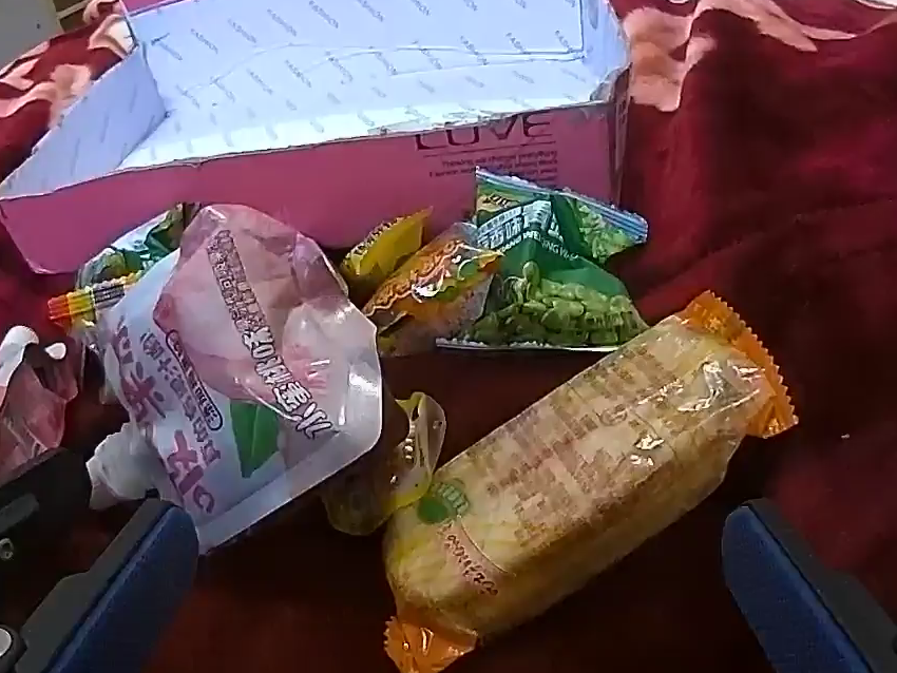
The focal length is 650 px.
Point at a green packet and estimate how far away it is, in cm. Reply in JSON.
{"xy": [552, 299], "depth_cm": 17.2}
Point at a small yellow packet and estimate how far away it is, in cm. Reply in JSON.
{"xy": [394, 475], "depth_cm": 14.8}
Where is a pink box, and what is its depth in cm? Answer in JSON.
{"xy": [335, 84], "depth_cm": 36.3}
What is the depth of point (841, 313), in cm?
15.1
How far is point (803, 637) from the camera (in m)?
0.074
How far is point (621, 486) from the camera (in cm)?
12.2
